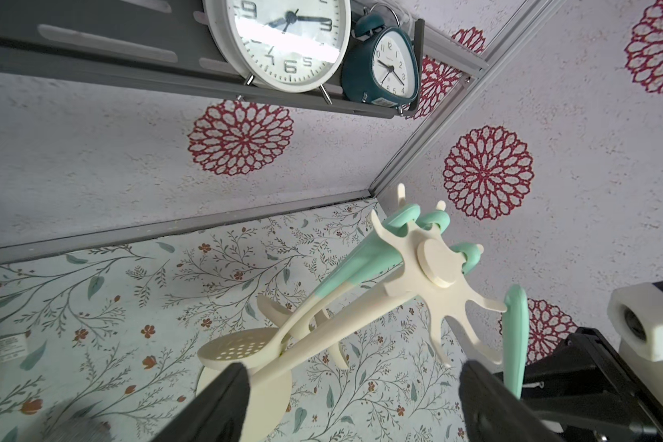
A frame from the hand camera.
What distance is the rack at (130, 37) from the robot's fingertips, in inches? Round it.
Around 9 inches, I'd say.
